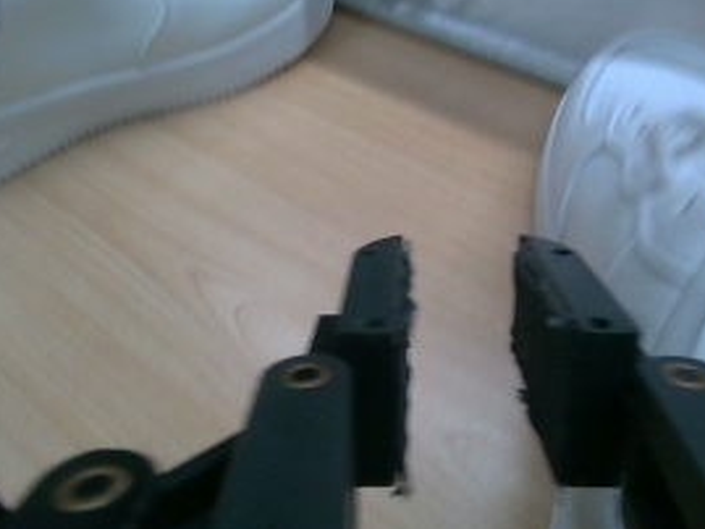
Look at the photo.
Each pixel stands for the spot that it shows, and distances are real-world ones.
spatial distance point (349,346) to point (218,22) - 27.4 centimeters
measured distance point (205,147) to point (40,291) - 10.3 centimeters
sensor-to-point (349,346) distance - 7.7 centimeters
farther one between point (205,147) and point (40,291) - point (205,147)
further back: point (640,514) or point (674,291) - point (674,291)
sensor-to-point (546,496) distance - 18.2 centimeters
